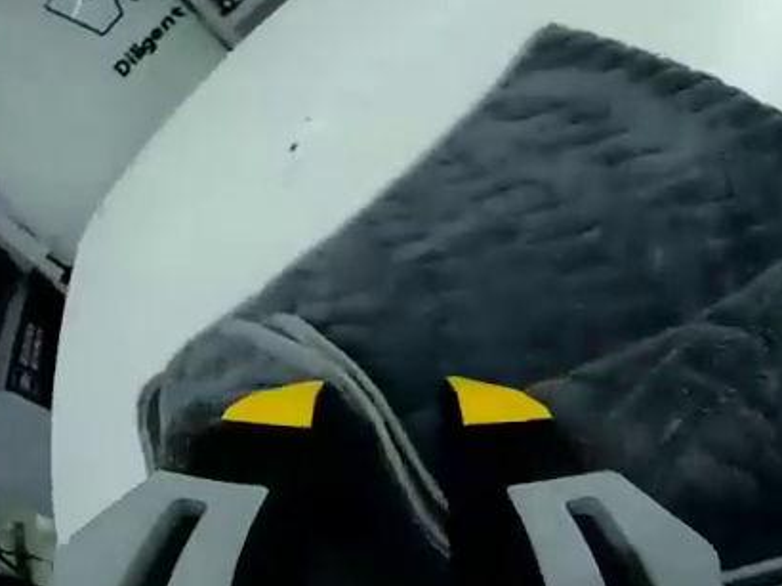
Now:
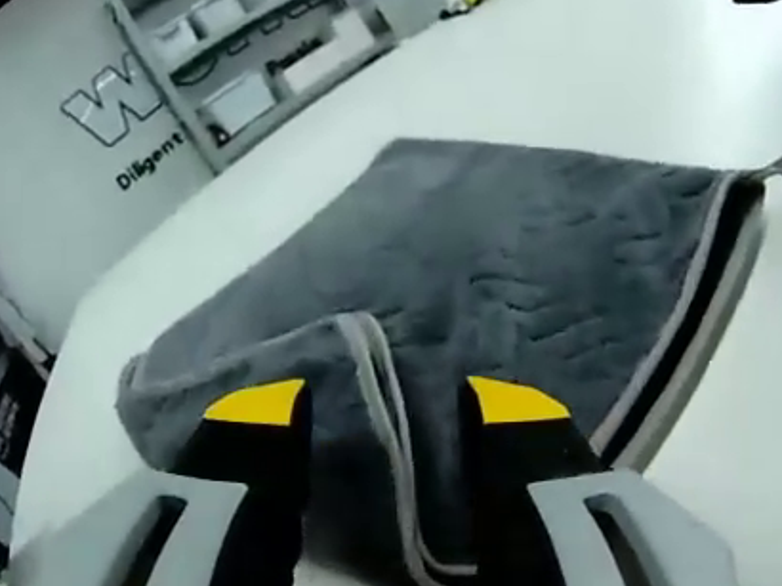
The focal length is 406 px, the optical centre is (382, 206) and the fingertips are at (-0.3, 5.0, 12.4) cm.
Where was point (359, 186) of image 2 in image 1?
[499, 103]
